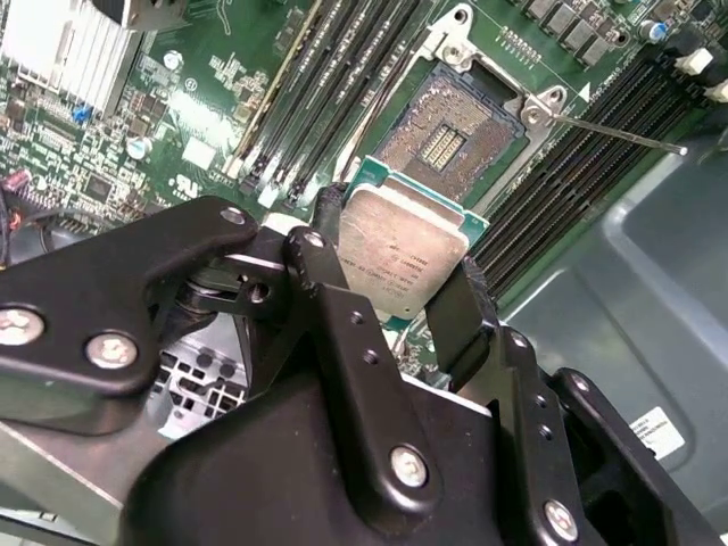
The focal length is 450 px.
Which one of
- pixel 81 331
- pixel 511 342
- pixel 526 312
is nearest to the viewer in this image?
pixel 81 331

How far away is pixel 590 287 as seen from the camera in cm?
21.7

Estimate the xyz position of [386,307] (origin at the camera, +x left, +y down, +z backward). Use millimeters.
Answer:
(-8, 13, -160)

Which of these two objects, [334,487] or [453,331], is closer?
[334,487]

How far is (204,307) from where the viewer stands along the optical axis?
0.336ft

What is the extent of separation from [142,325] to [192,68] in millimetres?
166

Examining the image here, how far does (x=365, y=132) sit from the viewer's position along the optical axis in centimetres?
20.9

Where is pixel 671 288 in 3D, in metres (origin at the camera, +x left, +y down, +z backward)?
(-0.125, 0.008, -0.181)

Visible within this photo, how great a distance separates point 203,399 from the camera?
284 mm

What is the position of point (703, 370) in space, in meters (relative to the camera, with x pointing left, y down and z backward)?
(-0.118, 0.035, -0.154)

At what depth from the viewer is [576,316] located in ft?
0.711

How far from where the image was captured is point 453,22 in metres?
0.185

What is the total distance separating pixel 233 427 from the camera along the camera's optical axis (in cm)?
6.4

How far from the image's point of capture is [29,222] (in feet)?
0.739

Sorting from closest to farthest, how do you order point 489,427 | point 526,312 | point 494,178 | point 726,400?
point 489,427 < point 726,400 < point 494,178 < point 526,312

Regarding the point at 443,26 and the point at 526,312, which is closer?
the point at 443,26

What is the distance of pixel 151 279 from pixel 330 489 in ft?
0.153

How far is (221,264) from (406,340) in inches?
7.47

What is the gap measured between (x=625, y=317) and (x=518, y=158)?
0.283ft

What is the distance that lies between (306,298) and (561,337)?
165 mm

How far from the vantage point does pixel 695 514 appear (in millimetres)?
88

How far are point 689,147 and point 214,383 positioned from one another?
0.971 feet

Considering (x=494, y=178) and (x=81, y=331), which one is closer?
(x=81, y=331)
